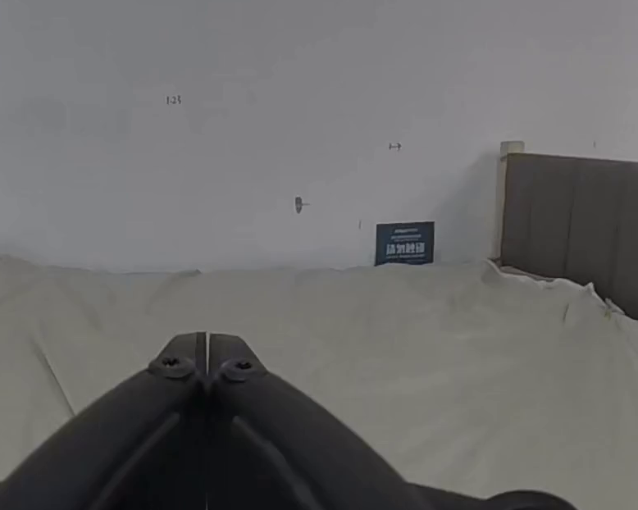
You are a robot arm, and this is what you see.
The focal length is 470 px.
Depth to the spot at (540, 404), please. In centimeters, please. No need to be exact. Around 60 centimeters.
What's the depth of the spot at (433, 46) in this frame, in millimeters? 1228 millimeters, roughly.
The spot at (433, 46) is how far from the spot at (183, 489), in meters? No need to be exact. I'd say 1.35 meters.
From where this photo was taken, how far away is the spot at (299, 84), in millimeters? 1184 millimeters.
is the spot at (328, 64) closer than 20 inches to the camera No.
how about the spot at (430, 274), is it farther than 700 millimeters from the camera Yes.
